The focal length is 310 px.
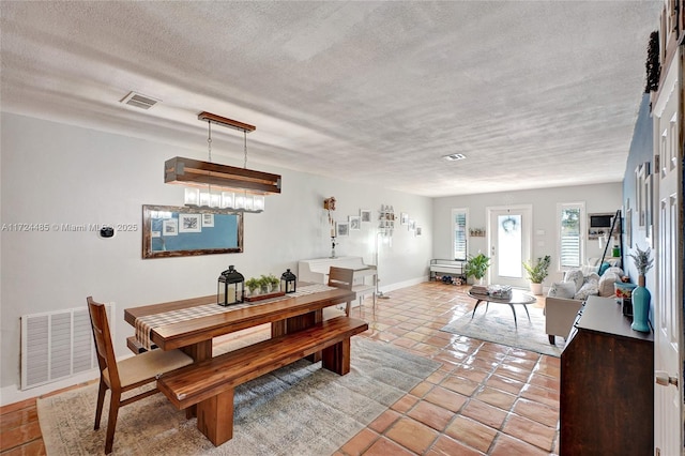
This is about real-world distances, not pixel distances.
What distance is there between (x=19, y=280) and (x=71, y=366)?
2.96 feet

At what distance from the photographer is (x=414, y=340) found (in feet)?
13.0

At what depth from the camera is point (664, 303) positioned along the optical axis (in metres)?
1.17

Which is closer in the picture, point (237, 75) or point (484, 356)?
point (237, 75)

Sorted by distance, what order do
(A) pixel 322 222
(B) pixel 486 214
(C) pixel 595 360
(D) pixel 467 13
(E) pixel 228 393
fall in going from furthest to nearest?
(B) pixel 486 214 → (A) pixel 322 222 → (E) pixel 228 393 → (C) pixel 595 360 → (D) pixel 467 13

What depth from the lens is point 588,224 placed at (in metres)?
6.45

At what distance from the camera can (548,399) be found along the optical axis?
2.62m

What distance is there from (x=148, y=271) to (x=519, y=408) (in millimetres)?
3774

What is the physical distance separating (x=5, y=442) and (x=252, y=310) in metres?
1.80

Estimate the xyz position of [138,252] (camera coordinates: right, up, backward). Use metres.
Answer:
(-2.18, -0.26, -3.33)

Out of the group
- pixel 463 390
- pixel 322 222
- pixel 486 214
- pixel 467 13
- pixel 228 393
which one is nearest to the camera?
pixel 467 13

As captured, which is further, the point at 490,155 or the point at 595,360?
the point at 490,155

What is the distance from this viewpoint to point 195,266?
377cm

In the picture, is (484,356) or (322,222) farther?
(322,222)

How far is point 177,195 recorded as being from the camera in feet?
11.9

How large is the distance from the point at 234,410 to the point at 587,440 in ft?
7.85

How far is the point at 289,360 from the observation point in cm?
247

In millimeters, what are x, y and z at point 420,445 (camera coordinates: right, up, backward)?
(517, -1450, -2076)

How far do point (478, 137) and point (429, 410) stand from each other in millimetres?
2634

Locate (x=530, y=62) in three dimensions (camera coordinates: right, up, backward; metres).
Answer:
(1.11, 0.98, -1.84)

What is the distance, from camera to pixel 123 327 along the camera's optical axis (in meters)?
3.26

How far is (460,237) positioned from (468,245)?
310 mm

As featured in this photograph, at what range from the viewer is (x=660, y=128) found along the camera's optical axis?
4.04 ft
